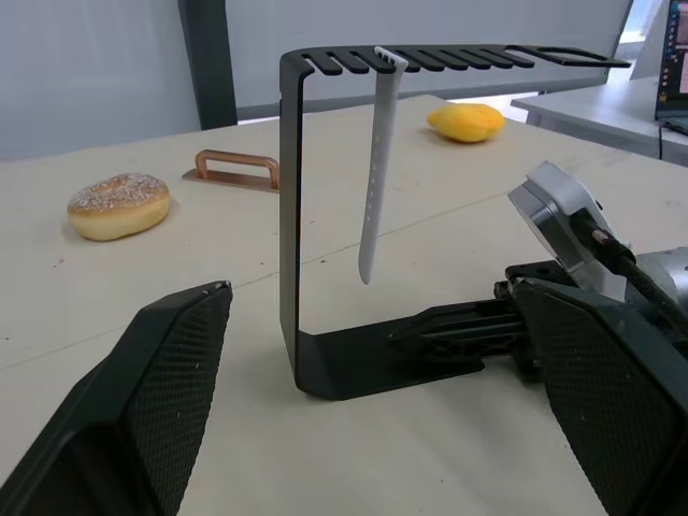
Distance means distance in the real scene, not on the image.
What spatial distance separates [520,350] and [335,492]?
0.428 ft

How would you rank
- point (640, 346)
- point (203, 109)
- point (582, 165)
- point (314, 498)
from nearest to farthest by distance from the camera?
point (640, 346) → point (314, 498) → point (582, 165) → point (203, 109)

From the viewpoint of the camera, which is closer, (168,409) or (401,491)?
(168,409)

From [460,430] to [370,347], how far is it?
0.072m

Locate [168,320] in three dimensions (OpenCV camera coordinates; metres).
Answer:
(-0.029, 0.011, 0.072)

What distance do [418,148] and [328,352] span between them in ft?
1.356

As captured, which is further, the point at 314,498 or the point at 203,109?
the point at 203,109

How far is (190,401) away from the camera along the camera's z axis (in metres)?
0.076

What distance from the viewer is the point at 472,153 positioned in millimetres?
588

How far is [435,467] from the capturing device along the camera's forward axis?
0.209 metres

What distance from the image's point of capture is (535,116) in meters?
1.056

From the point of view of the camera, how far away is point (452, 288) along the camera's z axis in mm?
330

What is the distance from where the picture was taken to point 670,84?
83.1 cm

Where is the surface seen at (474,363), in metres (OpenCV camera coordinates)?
(0.084, 0.065, 0.260)

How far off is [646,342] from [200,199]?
0.443 m

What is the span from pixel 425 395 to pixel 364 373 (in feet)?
0.121

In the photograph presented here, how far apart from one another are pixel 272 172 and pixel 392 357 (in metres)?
0.276

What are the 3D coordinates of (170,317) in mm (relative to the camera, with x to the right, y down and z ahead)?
(-29, 10, 73)

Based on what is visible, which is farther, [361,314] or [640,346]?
[361,314]

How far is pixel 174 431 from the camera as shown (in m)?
0.069

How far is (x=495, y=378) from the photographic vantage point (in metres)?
0.255

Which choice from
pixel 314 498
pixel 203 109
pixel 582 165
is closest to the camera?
pixel 314 498

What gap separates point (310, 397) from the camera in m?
0.242
